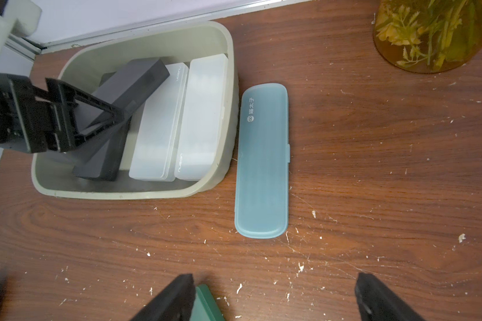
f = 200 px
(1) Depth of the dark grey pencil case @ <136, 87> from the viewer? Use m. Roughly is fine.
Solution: 0.32m
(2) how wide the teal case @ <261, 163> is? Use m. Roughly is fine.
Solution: 0.08m
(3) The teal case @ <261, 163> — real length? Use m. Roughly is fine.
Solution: 0.22m
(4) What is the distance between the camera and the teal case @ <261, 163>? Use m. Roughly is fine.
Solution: 0.28m
